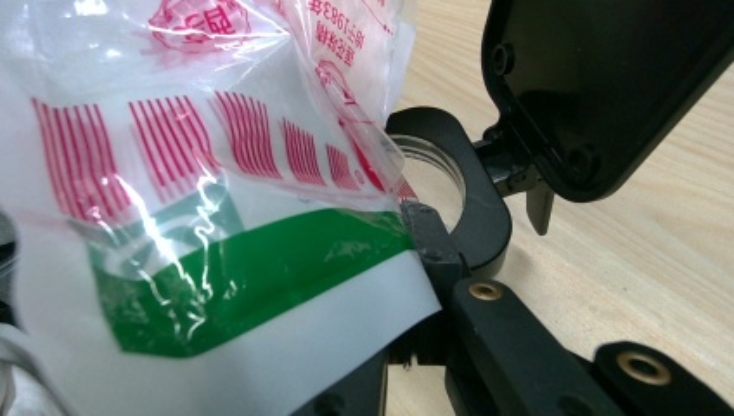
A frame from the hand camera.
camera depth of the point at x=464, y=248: 0.114 meters
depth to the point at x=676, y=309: 0.166 meters
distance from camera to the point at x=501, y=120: 0.133 meters
